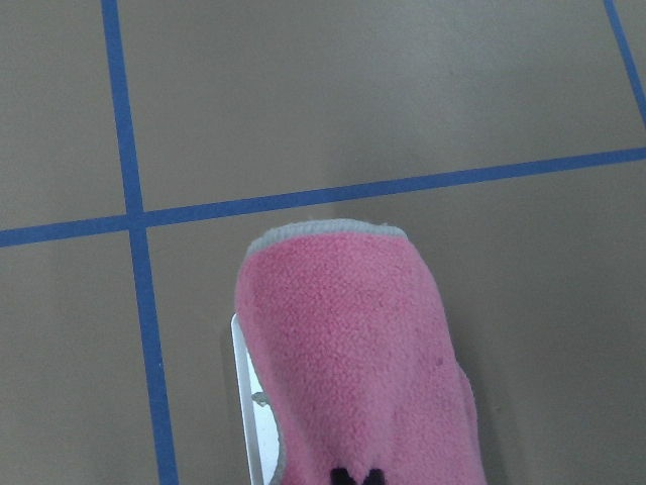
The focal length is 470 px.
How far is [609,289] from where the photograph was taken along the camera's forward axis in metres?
0.340

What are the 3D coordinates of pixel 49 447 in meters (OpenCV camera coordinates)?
(-0.150, 0.111, 0.257)

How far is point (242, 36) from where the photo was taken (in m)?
0.328

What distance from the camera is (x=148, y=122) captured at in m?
0.304

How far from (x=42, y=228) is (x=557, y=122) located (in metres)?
0.367

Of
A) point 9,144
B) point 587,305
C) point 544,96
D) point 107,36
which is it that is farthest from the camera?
point 544,96

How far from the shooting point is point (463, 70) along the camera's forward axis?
356 mm

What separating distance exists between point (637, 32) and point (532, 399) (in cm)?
32.2

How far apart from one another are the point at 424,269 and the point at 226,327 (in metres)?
0.146

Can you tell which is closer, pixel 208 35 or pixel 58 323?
pixel 58 323

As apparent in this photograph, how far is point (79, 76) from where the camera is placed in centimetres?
30.2

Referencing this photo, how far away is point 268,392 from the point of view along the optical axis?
173 millimetres

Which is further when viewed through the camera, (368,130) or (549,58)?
(549,58)

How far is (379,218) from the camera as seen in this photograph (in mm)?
319

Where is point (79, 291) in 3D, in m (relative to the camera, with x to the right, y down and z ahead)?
(-0.144, 0.027, 0.276)

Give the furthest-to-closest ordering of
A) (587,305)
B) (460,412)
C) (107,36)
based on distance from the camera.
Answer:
(587,305) → (107,36) → (460,412)

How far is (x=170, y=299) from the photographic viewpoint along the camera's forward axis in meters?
0.284

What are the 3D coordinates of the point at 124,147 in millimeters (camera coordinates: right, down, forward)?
(-126, -62, 298)

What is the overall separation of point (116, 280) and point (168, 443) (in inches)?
3.90

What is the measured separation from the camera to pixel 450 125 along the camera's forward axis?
34.4 cm

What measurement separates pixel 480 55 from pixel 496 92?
0.032m

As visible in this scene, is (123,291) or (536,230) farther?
(536,230)

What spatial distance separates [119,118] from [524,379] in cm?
31.6
